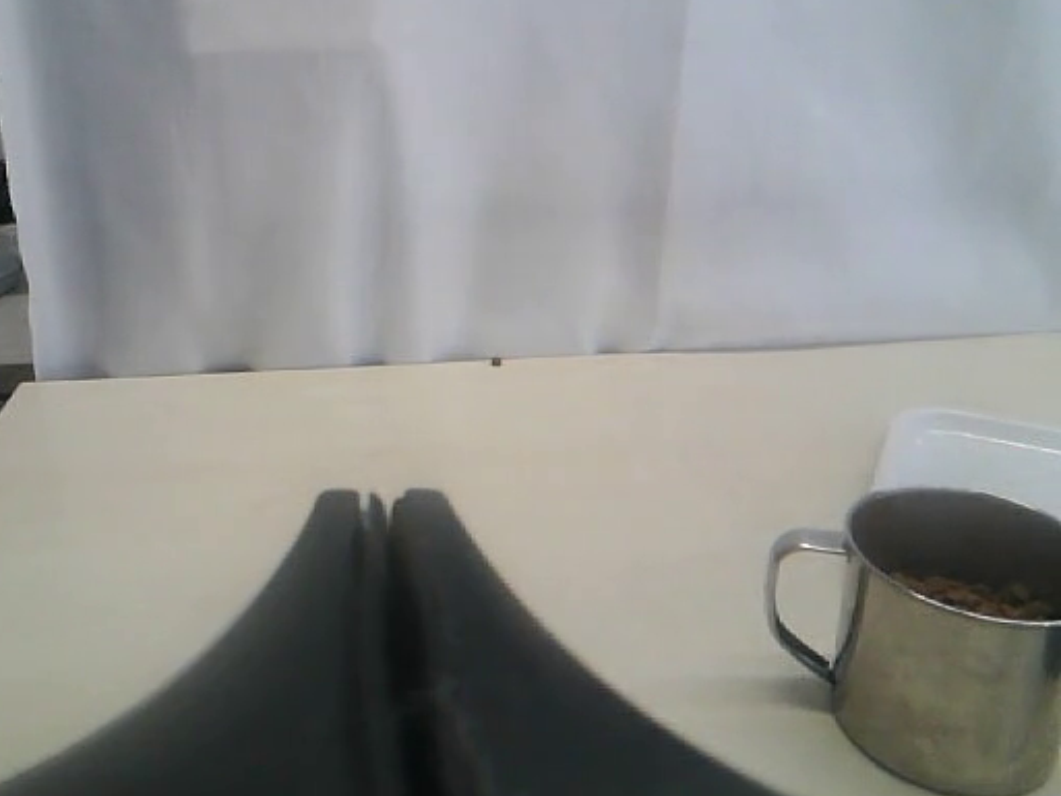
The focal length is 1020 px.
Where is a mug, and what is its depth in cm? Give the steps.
Position in the image: (944, 689)
Edge pixels: (913, 488), (913, 780)
Span in the image = 780 - 488 = 292 px
Physical span ~ 10.0 cm
Distance from the camera = focal length * physical span / span in the image = 1020 * 10.0 / 292 = 34.9 cm
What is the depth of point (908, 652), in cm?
33.6
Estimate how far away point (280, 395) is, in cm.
65.0
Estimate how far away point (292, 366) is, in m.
0.684
